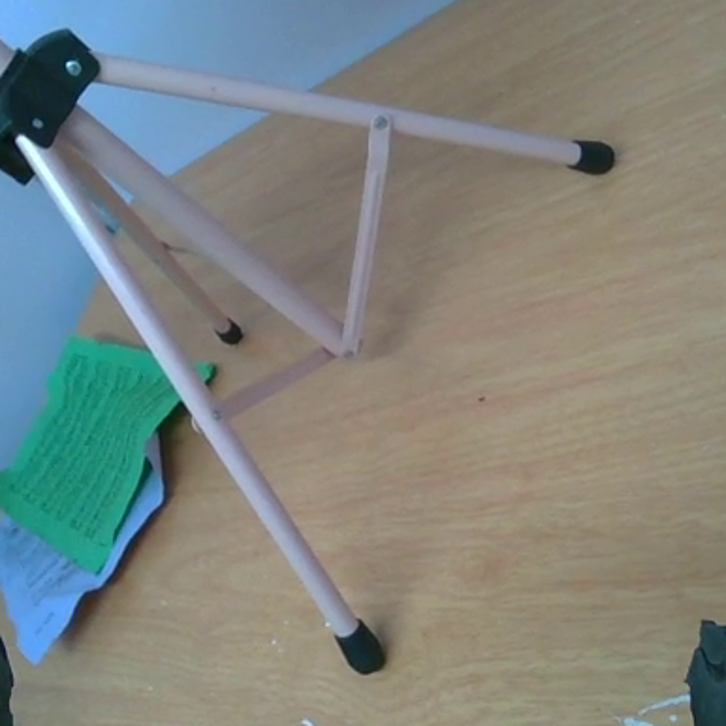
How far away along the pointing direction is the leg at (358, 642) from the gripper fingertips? about 8.7 in
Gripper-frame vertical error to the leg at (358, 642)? down: 7.9 in
